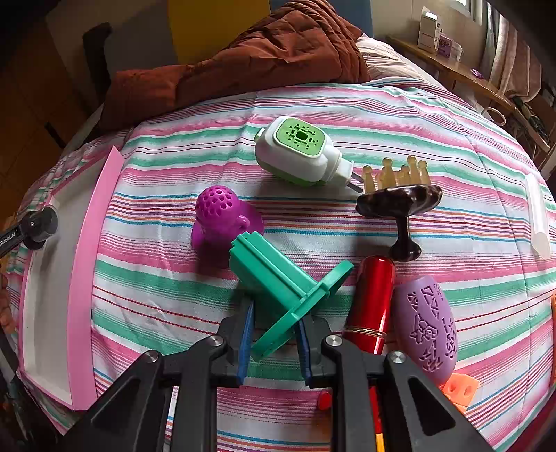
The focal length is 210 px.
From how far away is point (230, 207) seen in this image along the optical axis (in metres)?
0.127

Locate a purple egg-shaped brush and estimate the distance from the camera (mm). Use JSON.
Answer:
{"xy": [427, 323], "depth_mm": 91}

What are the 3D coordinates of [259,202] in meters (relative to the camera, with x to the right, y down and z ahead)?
(-0.011, -0.033, 0.170)

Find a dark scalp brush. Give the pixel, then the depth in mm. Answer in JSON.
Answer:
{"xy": [400, 201], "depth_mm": 104}

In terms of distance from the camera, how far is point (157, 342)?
0.124 m

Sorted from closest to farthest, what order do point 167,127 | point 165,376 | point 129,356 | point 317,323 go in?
point 165,376
point 317,323
point 129,356
point 167,127

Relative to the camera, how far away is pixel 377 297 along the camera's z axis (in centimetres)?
10.8

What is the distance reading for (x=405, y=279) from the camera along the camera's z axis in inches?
5.06

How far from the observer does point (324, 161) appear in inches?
5.68

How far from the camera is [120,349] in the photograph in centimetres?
11.5

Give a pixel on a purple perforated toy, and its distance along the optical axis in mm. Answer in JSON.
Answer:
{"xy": [219, 215], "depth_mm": 124}

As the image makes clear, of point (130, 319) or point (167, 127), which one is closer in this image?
point (130, 319)

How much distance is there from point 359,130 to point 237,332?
0.229 meters

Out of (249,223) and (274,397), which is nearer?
(274,397)

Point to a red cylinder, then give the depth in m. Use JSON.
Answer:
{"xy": [372, 303], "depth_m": 0.107}

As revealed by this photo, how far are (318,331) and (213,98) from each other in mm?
332

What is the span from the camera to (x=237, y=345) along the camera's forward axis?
0.076 m

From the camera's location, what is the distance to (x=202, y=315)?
5.22 inches

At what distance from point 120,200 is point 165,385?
7.84 inches

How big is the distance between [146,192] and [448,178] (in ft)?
1.049

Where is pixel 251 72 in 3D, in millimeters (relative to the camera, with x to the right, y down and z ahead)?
(-31, -241, 231)
